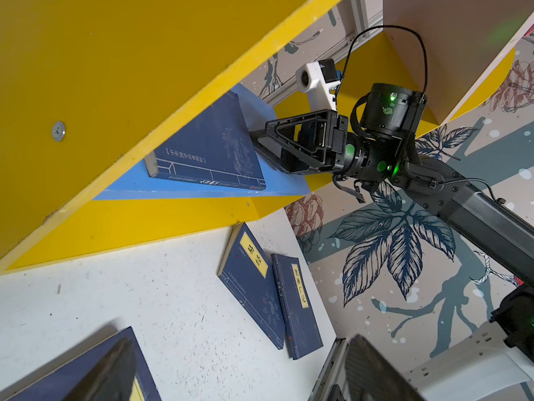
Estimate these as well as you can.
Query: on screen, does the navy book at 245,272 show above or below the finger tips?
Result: above
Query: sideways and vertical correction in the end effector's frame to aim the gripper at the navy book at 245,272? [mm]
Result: right by 15 millimetres / down by 254 millimetres
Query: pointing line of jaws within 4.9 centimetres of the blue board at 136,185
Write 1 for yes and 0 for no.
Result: 0
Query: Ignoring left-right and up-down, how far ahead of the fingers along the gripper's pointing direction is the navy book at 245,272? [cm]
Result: 31.6 centimetres
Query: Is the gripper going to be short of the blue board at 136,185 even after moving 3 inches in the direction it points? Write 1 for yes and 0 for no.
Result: 1
